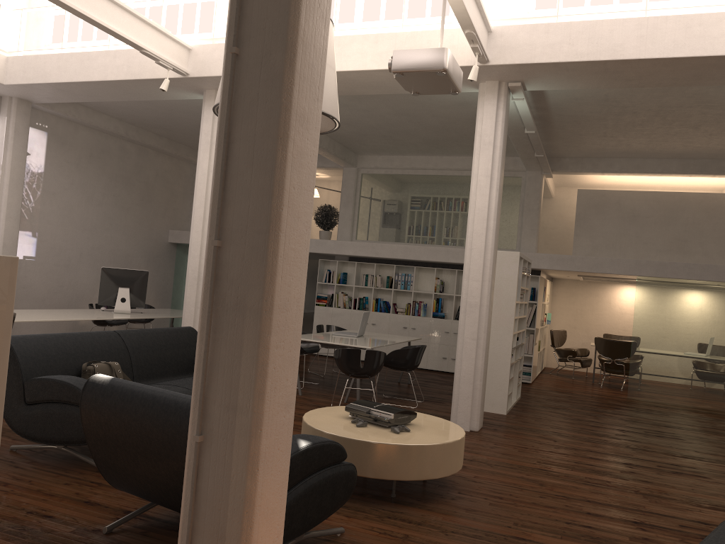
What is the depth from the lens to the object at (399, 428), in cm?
598.3
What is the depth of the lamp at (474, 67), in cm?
794.5
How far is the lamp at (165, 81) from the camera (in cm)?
962.2
